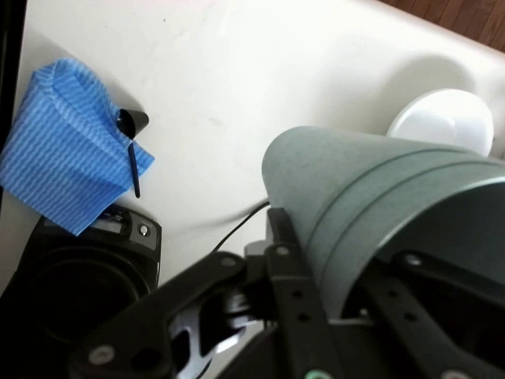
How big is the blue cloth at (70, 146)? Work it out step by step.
True span: about 16.2 cm
Opposite edges: (31, 206), (107, 92)
Span in the image = sqrt((107 - 31)^2 + (206 - 92)^2) = 137 px
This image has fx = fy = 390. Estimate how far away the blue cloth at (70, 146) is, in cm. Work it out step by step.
Distance from the camera = focal length * true span / span in the image = 390 * 16.2 / 137 = 46.1 cm
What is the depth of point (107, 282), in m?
0.48
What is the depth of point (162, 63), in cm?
43.2
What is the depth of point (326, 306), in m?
0.12
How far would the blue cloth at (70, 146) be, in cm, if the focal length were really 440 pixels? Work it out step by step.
Distance from the camera = focal length * true span / span in the image = 440 * 16.2 / 137 = 52.0 cm
